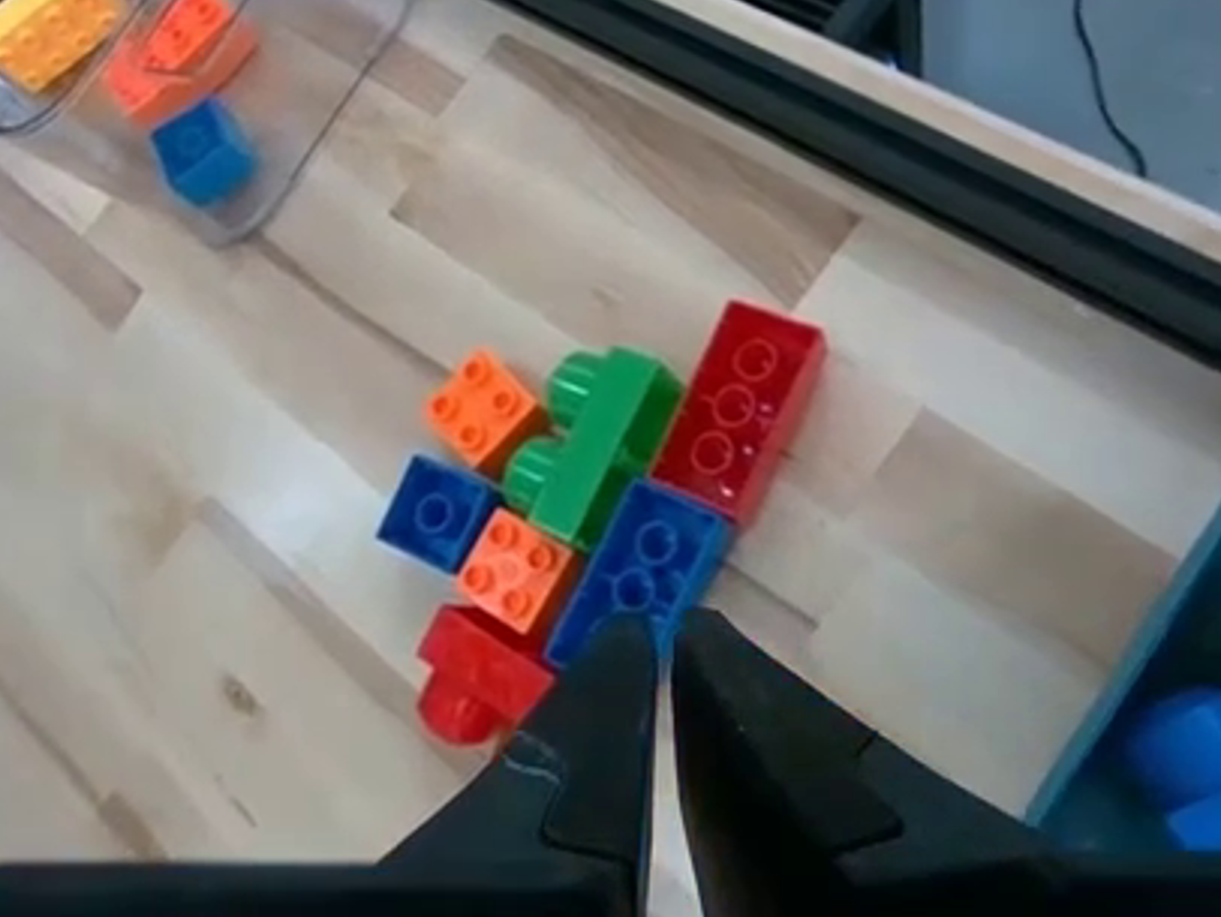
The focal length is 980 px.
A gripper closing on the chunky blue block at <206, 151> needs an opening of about 37 millimeters.
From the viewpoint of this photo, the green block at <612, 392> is 306 millimeters away.
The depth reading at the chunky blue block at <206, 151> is 400 millimeters.
